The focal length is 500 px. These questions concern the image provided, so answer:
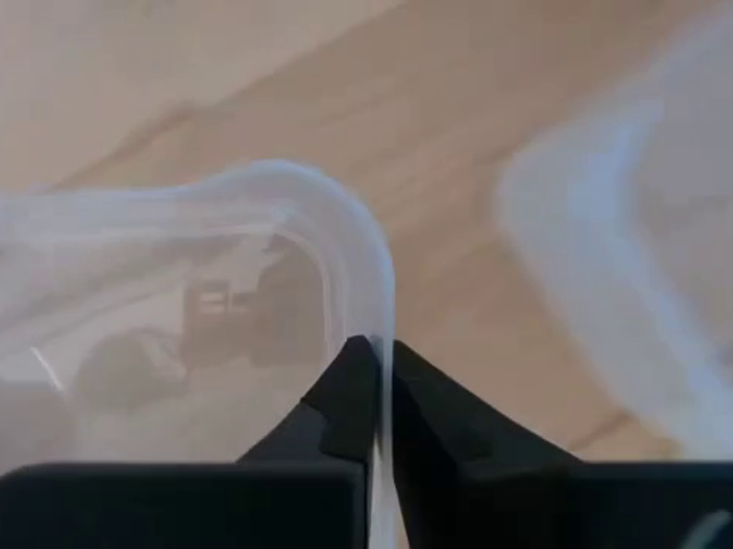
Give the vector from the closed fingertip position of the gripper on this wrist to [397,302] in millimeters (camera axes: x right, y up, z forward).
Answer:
(11, 9, 90)

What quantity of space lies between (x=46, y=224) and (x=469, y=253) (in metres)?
0.16

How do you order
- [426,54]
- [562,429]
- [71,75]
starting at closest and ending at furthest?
[71,75] < [426,54] < [562,429]

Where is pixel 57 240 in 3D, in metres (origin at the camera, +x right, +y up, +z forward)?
(-0.109, 0.012, 0.165)

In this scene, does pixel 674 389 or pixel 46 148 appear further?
pixel 674 389

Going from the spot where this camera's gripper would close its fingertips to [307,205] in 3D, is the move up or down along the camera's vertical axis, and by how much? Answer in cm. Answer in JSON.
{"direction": "up", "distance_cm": 4.6}

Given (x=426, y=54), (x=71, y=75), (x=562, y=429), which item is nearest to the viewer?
(x=71, y=75)

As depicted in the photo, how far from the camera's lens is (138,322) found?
6.77 inches

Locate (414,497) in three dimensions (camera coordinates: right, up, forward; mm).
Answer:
(7, -34, 75)

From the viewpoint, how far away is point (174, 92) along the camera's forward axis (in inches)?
6.73

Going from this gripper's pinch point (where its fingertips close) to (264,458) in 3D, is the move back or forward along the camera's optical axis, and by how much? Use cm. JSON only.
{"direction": "back", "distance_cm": 5.2}

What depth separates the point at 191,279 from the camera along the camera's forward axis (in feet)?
0.58

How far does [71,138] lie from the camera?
0.16 meters

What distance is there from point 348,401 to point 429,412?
1.2 cm

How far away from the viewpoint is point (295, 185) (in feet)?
0.60

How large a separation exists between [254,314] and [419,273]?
67 millimetres

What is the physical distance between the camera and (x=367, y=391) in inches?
3.16

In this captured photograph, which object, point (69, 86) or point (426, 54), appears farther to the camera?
point (426, 54)

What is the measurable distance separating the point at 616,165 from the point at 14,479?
0.23 metres

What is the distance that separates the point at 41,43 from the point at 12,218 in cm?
6.1

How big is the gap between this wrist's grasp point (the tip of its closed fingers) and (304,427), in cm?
4.5

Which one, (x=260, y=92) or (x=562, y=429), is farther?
(x=562, y=429)

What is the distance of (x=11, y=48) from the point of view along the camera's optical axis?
6.16 inches

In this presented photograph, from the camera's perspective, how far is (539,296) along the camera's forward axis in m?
0.21

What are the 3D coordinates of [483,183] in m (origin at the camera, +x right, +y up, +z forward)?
(0.046, 0.036, 0.203)

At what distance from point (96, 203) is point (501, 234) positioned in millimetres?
156

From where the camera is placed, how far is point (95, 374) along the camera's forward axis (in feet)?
0.56
